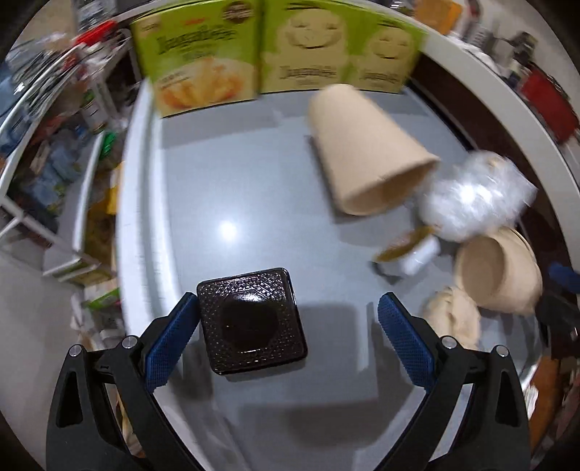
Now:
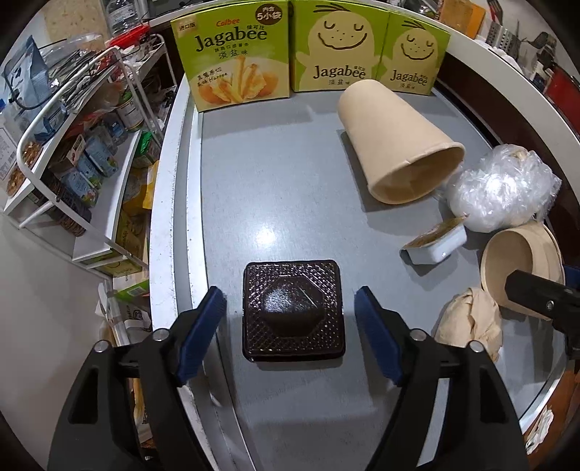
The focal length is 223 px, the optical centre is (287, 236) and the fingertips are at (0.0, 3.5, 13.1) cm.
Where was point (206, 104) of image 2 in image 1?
[169, 109]
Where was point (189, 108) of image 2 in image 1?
[151, 114]
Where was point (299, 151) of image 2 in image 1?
[265, 159]
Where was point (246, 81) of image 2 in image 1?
[211, 84]
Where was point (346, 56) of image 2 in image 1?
[315, 56]
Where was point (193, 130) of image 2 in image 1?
[156, 139]
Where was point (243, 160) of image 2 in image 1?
[208, 170]
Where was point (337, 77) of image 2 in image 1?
[305, 77]
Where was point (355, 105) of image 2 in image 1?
[326, 114]
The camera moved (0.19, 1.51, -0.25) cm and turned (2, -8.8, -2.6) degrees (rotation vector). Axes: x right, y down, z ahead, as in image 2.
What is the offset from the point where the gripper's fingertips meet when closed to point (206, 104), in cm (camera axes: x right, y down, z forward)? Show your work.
Match in image 1: (169, 109)
Lens distortion: too large to triangulate
Depth by eye ≈ 19.4 cm
Right of the camera ≈ -8.5 cm
Down from the camera ≈ -14.0 cm
From the fingertips = (right, down, depth) - fingertips = (-8.5, -14.0, 19.4) - (0.0, 3.5, 13.1) = (-8.5, -17.5, 6.3) cm
If I closed now, would that point be between the fingertips? no
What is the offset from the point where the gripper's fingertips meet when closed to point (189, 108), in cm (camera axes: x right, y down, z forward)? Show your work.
Match in image 1: (151, 114)
Lens distortion: too large to triangulate
Depth by eye ≈ 18.8 cm
Right of the camera ≈ -10.3 cm
Down from the camera ≈ -13.3 cm
From the fingertips = (right, down, depth) - fingertips = (-10.3, -13.3, 18.8) - (0.0, 3.5, 13.1) = (-10.3, -16.8, 5.7) cm
If I closed now, would that point be between the fingertips? no
